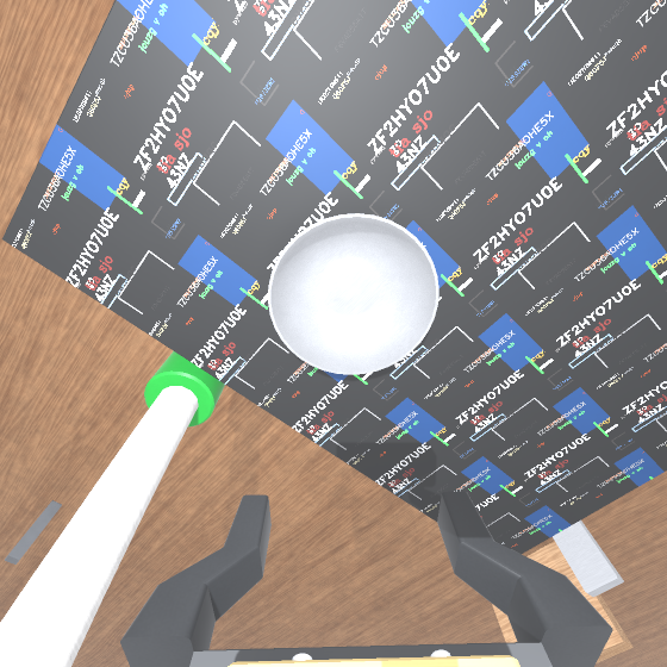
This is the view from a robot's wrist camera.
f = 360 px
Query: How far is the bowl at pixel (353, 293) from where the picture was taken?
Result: 41.9 cm.
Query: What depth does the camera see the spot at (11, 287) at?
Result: 132.0 cm.
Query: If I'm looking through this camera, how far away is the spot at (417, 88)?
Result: 33.5 cm.
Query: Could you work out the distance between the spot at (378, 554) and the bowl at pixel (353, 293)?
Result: 210.3 cm.
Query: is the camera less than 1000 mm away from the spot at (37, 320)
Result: No.
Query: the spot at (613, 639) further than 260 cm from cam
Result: No.
